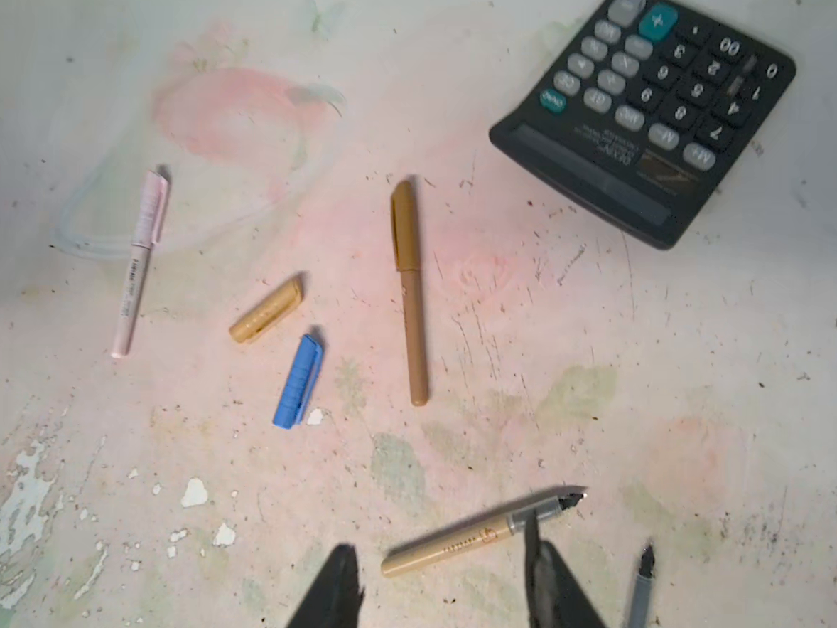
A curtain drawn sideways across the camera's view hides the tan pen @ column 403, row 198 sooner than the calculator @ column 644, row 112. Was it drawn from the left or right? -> left
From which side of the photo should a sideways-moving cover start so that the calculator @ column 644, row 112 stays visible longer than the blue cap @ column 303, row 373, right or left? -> left
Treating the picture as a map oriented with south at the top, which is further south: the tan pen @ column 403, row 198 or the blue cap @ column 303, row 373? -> the tan pen
